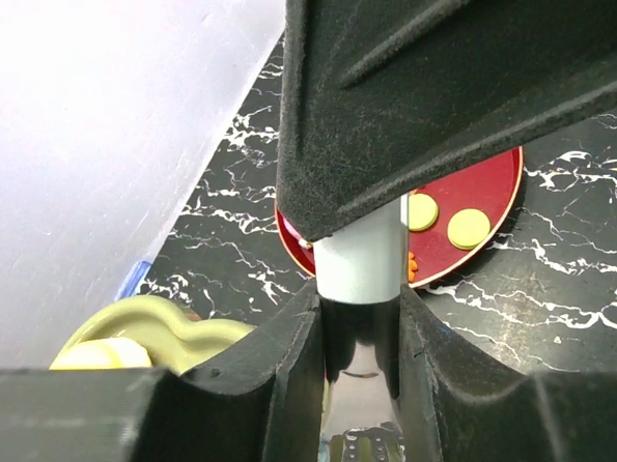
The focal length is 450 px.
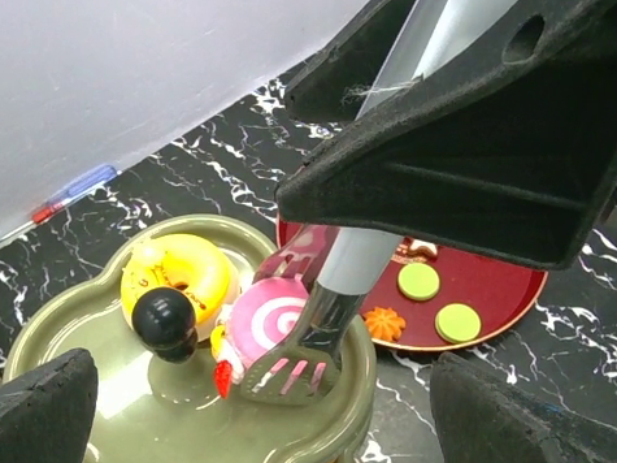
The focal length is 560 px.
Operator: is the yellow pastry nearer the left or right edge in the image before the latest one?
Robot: right
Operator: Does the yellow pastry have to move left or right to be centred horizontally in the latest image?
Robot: right
